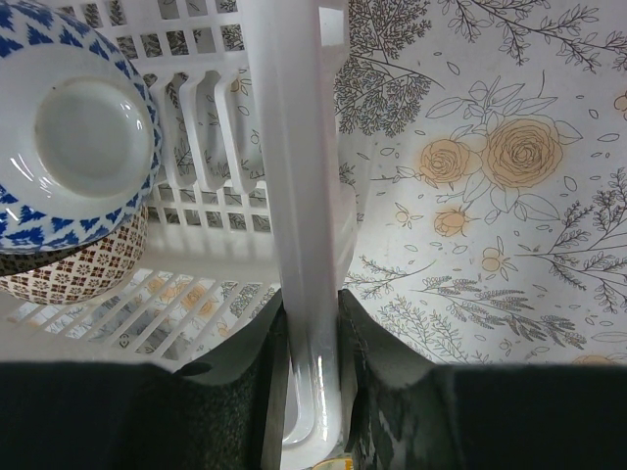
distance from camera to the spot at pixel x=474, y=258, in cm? About 24.7 cm.
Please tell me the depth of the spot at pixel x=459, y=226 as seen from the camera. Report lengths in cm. Depth: 24.0 cm.
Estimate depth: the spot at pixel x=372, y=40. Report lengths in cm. Around 20.8 cm.
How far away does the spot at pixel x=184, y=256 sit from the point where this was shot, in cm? 31.9 cm or so.
